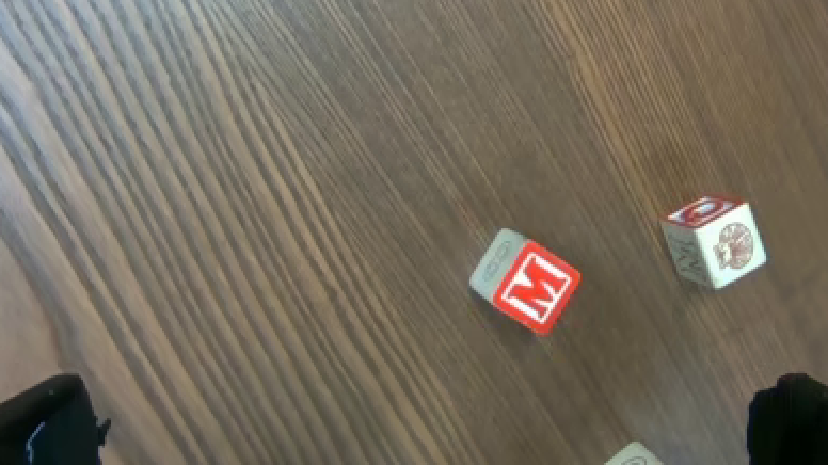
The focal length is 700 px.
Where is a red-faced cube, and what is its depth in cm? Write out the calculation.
Location: (526, 282)
Edges: (485, 256), (565, 306)
Size in pixels = √((565 - 485)² + (306 - 256)²) = 94 px
Physical size ≈ 3.9 cm
Distance = focal length × physical size / size in pixels = 700 × 3.9 / 94 = 29.0 cm
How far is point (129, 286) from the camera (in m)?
0.27
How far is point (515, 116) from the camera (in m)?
0.31
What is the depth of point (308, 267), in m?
0.29
